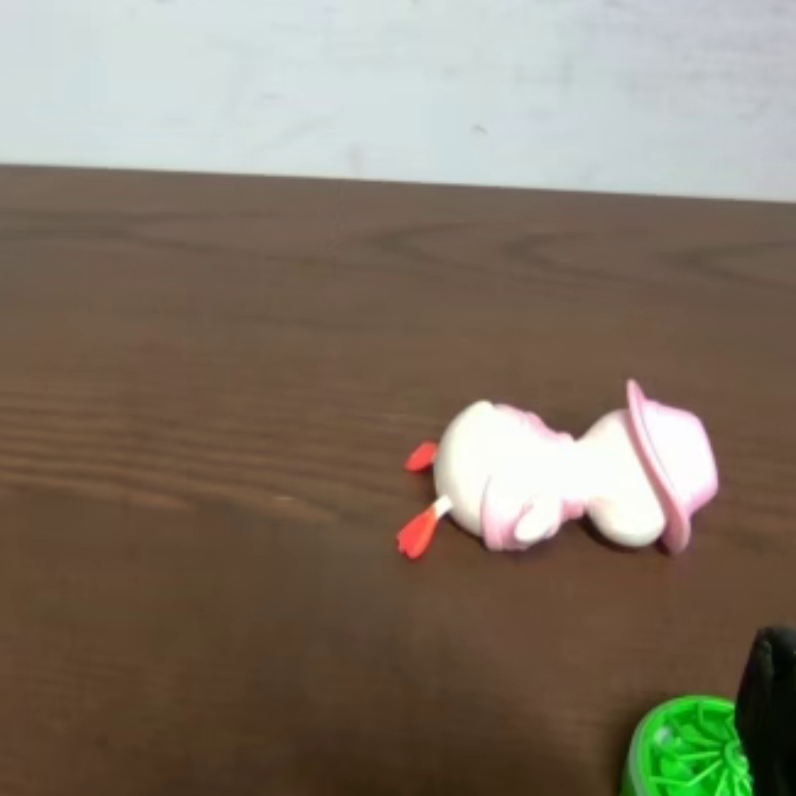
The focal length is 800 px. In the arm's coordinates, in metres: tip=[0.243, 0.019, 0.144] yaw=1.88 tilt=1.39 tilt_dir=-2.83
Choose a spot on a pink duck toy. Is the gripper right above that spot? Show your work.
Pink duck toy: pixel (525, 476)
Where the gripper would land: below the picture
Gap right in the picture ≈ 0.068 m
Gap up in the picture ≈ 0.164 m
Picture right, in the arm's axes = (cos(yaw), sin(yaw)) = (cos(1.88), sin(1.88)) = (-0.304, 0.953)
Picture up, in the arm's axes = (-sin(yaw), cos(yaw)) = (-0.953, -0.304)
Move = gap right × picture right + gap up × picture up = 0.068 × (-0.304, 0.953) + 0.164 × (-0.953, -0.304) = (-0.177, 0.015) m
New position = tip + move = (0.243, 0.019) + (-0.177, 0.015) = (0.066, 0.034) m
Length of the move = √((-0.177)² + 0.015²) = 0.178 m
Lined up (within 0.02 m)? 0.178 ≥ 0.02, so no
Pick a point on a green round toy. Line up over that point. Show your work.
Green round toy: pixel (689, 770)
Where the gripper would land: below the picture
Gap right in the picture ≈ 0.098 m
Gap up in the picture ≈ 0.058 m
Picture right, in the arm's axes = (cos(yaw), sin(yaw)) = (cos(1.88), sin(1.88)) = (-0.304, 0.953)
Picture up, in the arm's axes = (-sin(yaw), cos(yaw)) = (-0.953, -0.304)
Move = gap right × picture right + gap up × picture up = 0.098 × (-0.304, 0.953) + 0.058 × (-0.953, -0.304) = (-0.085, 0.076) m
New position = tip + move = (0.243, 0.019) + (-0.085, 0.076) = (0.158, 0.095) m
Length of the move = √((-0.085)² + 0.076²) = 0.114 m
Lined up already (within 0.02 m)? 0.114 ≥ 0.02, so no
